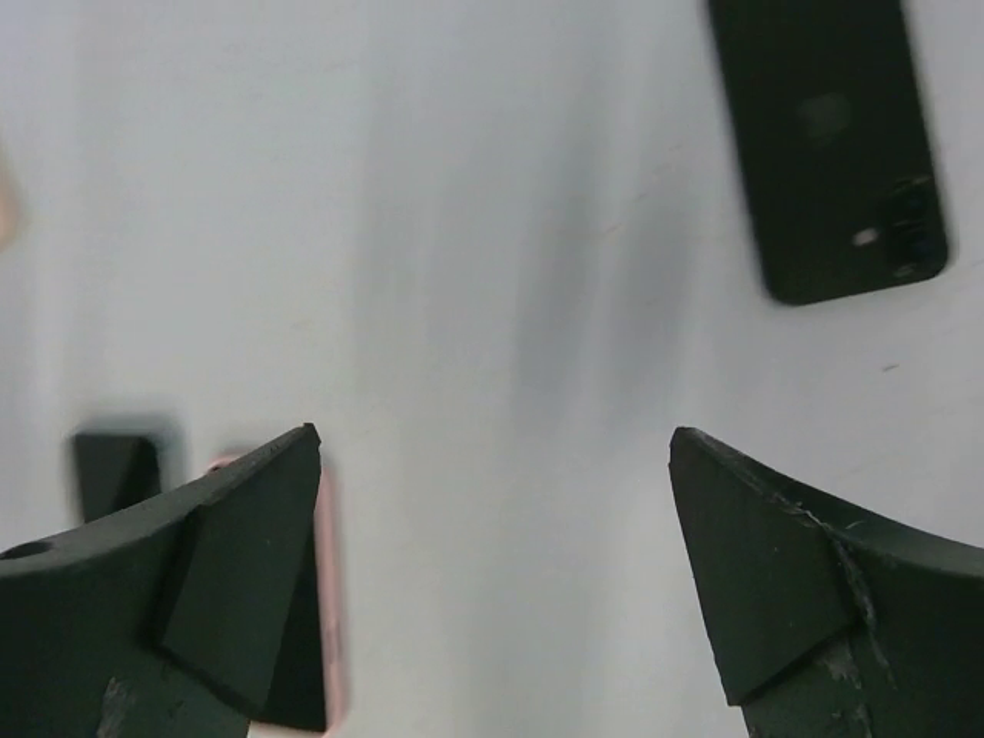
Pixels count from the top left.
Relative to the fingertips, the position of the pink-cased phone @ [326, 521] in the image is lower.
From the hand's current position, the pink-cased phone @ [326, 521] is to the left.
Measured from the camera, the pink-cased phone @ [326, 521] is 30.6 cm away.
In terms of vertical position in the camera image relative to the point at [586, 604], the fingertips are further up.
